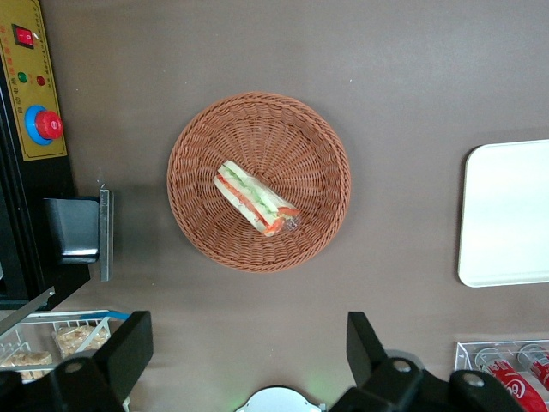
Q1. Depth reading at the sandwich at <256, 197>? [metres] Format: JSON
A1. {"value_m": 0.493}

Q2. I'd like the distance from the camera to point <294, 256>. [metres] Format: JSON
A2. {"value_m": 0.568}

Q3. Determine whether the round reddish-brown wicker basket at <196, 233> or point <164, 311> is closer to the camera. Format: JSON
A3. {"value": "round reddish-brown wicker basket at <196, 233>"}

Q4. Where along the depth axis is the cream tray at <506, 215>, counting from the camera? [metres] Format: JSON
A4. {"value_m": 0.585}

